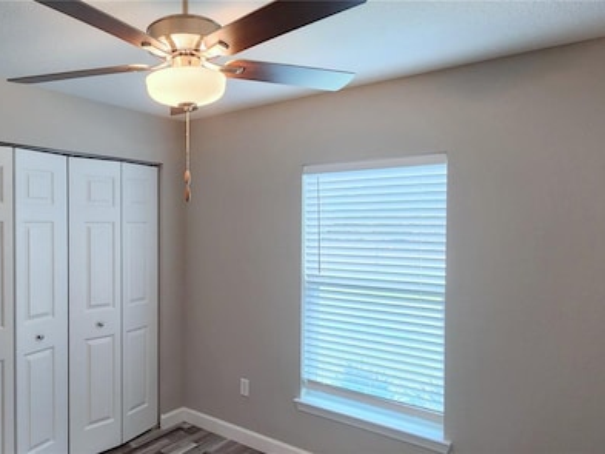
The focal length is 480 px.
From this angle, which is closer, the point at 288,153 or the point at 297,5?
the point at 297,5

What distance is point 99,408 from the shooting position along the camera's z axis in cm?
302

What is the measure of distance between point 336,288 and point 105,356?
5.20 ft

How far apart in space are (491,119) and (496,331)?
102cm

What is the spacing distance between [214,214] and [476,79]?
1.84 m

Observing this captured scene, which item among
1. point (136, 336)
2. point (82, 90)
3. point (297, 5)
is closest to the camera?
point (297, 5)

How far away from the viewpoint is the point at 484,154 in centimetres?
247

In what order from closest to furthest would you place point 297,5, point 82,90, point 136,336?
point 297,5 → point 82,90 → point 136,336

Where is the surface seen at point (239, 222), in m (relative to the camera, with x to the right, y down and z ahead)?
(-0.44, -0.03, 3.27)

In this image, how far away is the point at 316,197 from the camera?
2.99 m

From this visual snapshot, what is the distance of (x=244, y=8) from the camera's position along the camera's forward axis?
5.59ft

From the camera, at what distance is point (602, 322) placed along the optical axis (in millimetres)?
2237

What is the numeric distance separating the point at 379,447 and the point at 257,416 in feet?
2.85

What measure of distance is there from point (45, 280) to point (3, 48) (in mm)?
1326

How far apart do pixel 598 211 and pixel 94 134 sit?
269 cm

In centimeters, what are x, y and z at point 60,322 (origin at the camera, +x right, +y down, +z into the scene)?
(-148, 59, 278)

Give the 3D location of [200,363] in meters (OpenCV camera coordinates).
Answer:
(-0.76, 1.02, 3.51)

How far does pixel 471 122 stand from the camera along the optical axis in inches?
98.7

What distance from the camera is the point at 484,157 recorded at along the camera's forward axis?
247cm

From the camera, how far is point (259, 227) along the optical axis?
3.19 meters

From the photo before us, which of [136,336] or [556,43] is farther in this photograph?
[136,336]

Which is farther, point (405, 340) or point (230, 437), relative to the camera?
point (230, 437)

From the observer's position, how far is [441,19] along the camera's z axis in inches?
75.5
